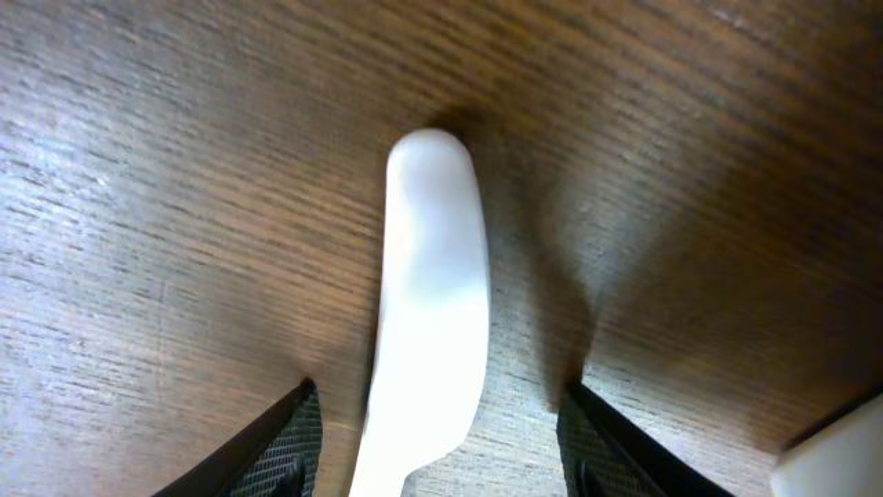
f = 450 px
- wrist cam up-down from the tool axis to the spoon seen at (431, 354): 21 millimetres up
- the spoon seen at (431, 354) z distance from camera: 80 millimetres
